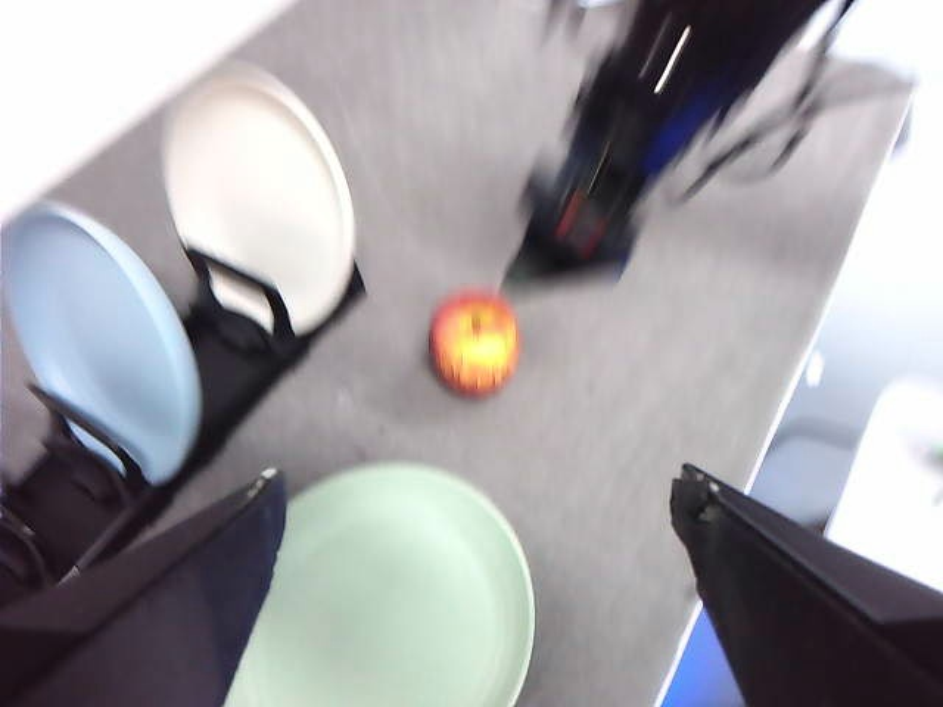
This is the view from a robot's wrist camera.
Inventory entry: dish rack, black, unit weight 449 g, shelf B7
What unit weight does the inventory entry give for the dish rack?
449 g
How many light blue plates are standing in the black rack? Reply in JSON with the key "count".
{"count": 1}
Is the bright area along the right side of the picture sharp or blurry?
It is blurry and looks washed out by bright light.
Ignore everything else; how wide is the apple seen at (472, 343)? Give it in centimeters. Just the number.
6.8
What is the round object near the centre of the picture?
It is a red and yellow apple.
Estimate depth: the plate seen at (386, 591). Give it in centimeters. Just the number.
44.6
